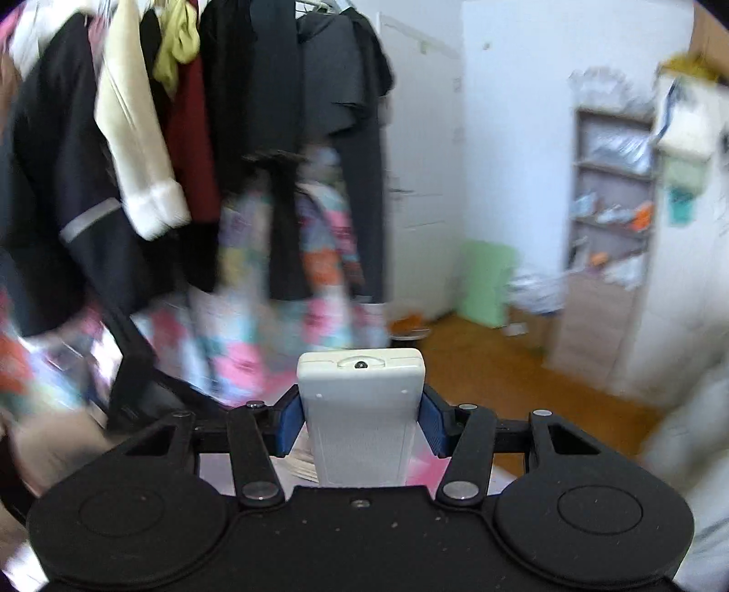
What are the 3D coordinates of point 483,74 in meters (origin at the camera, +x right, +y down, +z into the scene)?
(0.824, -1.631, 1.772)

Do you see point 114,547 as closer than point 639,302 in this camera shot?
Yes

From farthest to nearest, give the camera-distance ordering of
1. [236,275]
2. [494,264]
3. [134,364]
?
[494,264] → [236,275] → [134,364]

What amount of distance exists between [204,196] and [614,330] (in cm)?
193.5

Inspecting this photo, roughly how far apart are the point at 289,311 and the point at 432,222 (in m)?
1.339

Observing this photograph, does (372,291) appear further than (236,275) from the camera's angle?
Yes

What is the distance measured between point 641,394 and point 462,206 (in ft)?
5.733

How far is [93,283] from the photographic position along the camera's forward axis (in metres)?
0.465

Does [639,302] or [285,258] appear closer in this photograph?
[285,258]

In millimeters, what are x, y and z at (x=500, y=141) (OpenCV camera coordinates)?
(922, -1151, 1904)

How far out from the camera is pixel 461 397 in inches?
65.62

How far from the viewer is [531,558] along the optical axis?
1.44 inches

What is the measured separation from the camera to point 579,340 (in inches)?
65.22

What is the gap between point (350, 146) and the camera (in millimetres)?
924

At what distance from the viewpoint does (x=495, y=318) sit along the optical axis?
2.356 meters

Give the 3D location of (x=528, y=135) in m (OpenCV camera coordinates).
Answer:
(1.055, -1.133, 1.741)

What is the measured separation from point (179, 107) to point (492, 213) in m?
2.077

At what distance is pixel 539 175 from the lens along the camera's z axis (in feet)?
5.909

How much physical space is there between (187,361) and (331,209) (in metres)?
0.660

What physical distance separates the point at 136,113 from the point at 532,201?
7.039 feet

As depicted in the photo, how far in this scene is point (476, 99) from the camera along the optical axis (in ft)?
6.203

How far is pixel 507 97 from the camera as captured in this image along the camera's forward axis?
67.88 inches

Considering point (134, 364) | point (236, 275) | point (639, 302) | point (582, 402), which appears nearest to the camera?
point (134, 364)
